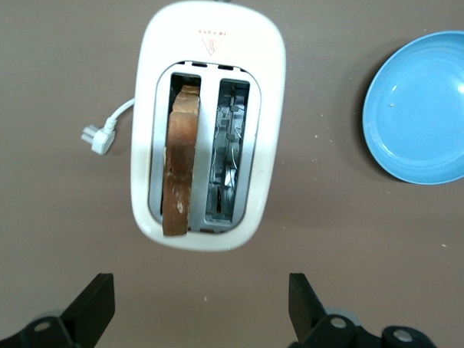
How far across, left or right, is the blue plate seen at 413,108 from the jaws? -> Right: 27.2 centimetres.
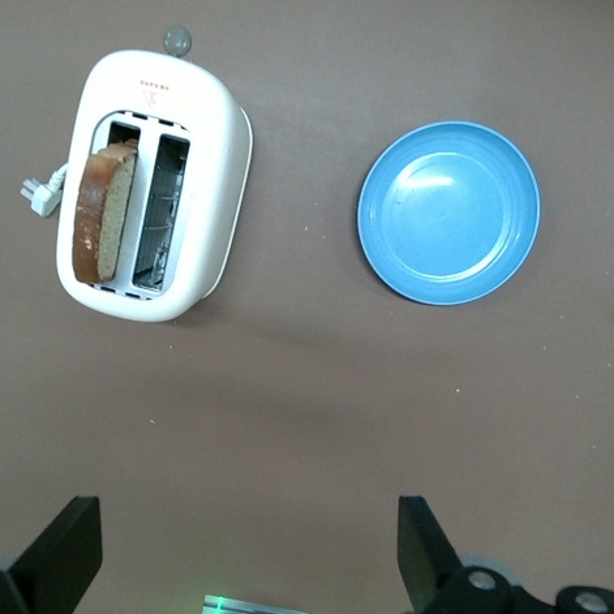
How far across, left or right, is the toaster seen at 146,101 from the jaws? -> Left: 9.9 centimetres.
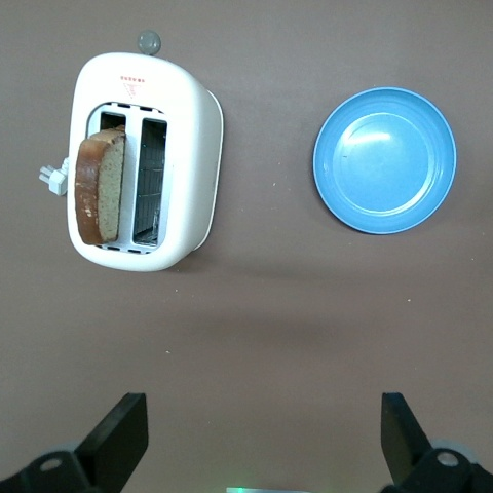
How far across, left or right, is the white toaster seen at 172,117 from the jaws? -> Left: 10.9 centimetres.
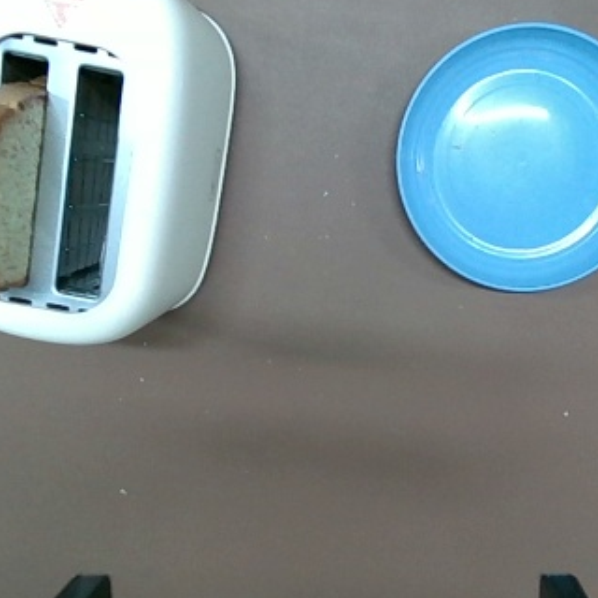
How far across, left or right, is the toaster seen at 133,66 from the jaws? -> Left: 12.2 centimetres.
